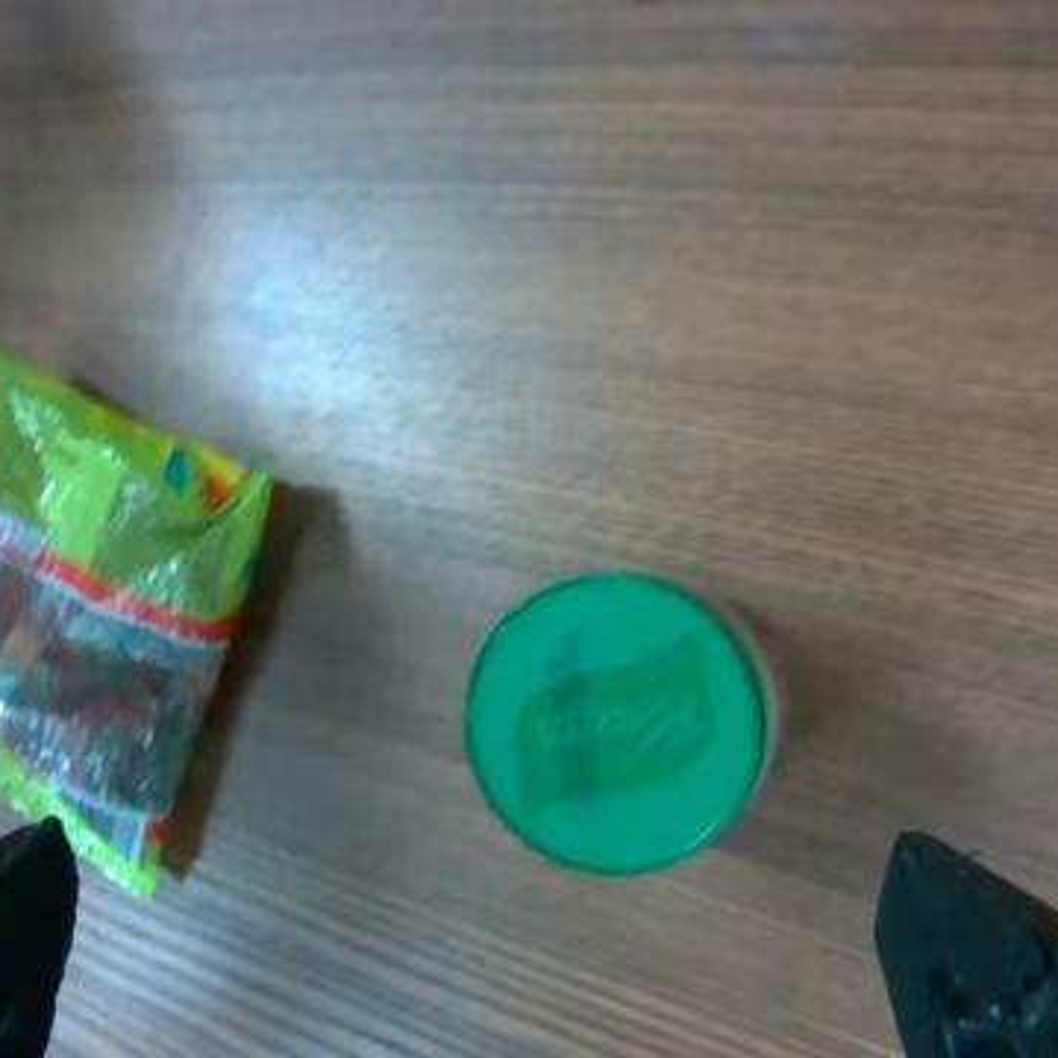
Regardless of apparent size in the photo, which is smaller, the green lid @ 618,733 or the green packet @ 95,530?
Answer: green lid
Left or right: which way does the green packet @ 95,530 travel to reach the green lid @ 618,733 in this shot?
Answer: right
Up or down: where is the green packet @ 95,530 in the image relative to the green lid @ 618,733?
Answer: up
